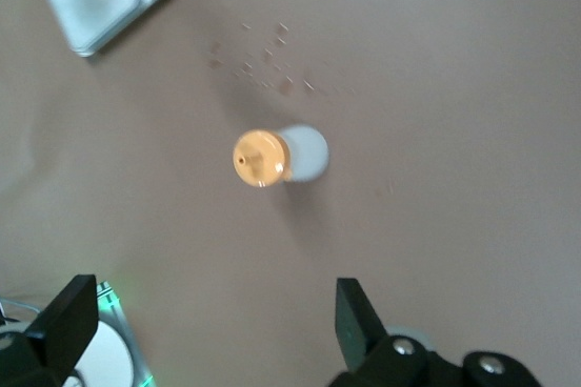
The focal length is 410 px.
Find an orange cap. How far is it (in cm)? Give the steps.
Pixel: (261, 156)
Opposite edges: (261, 129), (261, 186)
Apparent span = 186 − 129 = 57 px
Physical span ≈ 5.4 cm
Distance = focal length × physical span ÷ apparent span = 410 × 5.4 ÷ 57 = 38.8 cm
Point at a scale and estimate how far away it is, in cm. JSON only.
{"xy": [91, 17], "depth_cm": 62.9}
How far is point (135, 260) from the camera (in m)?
0.640
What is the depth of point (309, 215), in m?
0.532
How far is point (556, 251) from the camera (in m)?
0.429
